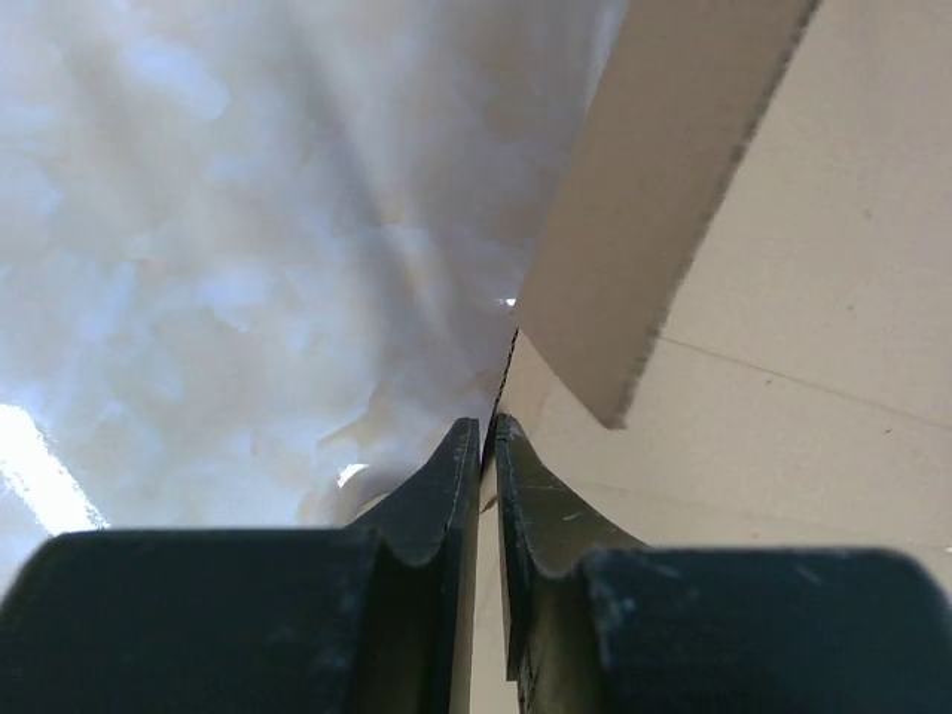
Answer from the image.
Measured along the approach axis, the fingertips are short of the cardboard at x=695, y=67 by 0.037 m.
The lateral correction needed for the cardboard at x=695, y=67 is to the right.
